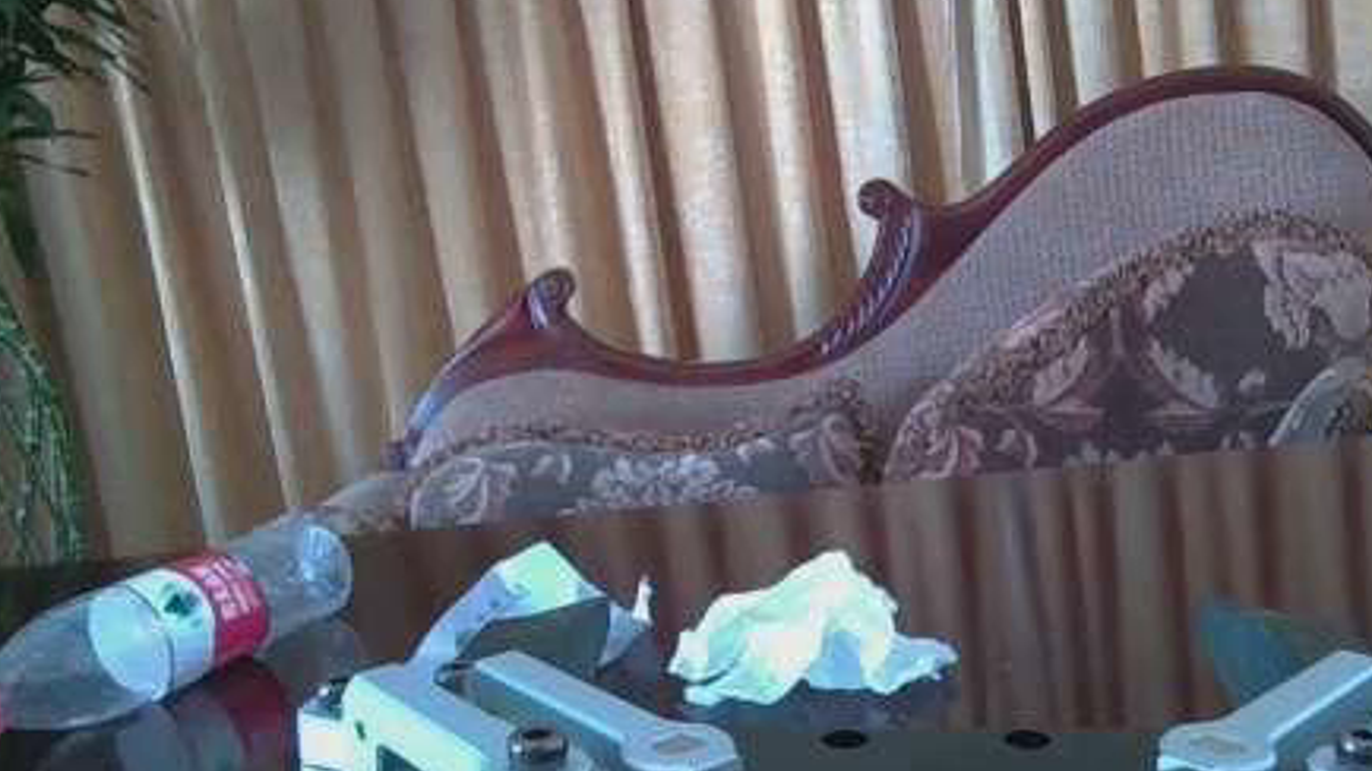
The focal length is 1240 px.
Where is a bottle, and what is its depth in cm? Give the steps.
Location: (118, 646)
Opposite edges: (113, 586), (156, 698)
Span in the image = √((156 - 113)² + (698 - 586)²) = 120 px
Physical span ≈ 5.9 cm
Distance from the camera = focal length × physical span / span in the image = 1240 × 5.9 / 120 = 61.0 cm
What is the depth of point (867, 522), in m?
0.746
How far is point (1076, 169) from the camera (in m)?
1.940
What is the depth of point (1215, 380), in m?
1.671
